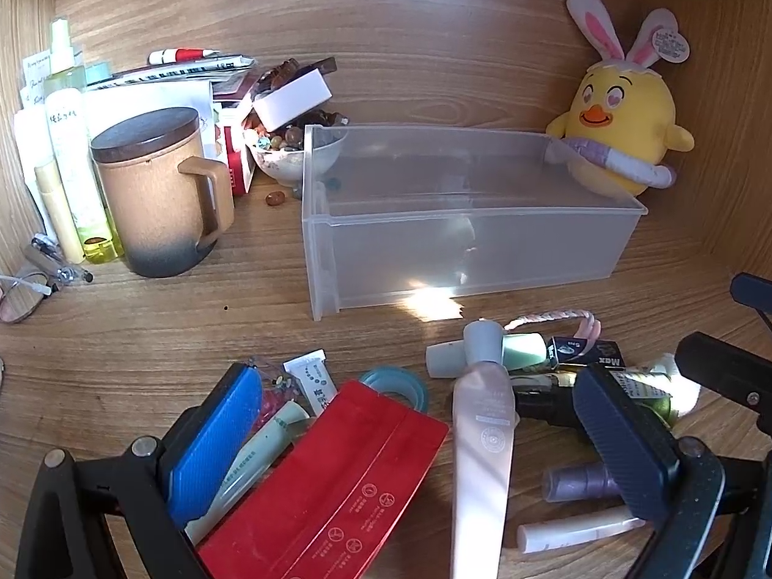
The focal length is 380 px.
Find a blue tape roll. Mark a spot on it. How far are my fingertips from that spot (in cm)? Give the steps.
Where the fingertips would meet: pixel (416, 358), depth ~ 13.1 cm
Blue tape roll: pixel (382, 379), depth ~ 19.2 cm
Forward = object depth - fingertip depth = 19.2 - 13.1 = 6.1 cm
Right of the fingertips ~ -1.8 cm
Down from the fingertips ~ 2.8 cm
Distance = sqrt(forward**2 + right**2 + down**2) = sqrt(6.1**2 + (-1.8)**2 + 2.8**2) = 6.9 cm
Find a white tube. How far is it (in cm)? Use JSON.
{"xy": [606, 523], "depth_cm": 12.8}
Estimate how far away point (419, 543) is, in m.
0.134
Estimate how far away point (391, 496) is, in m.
0.126
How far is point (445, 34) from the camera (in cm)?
38.6
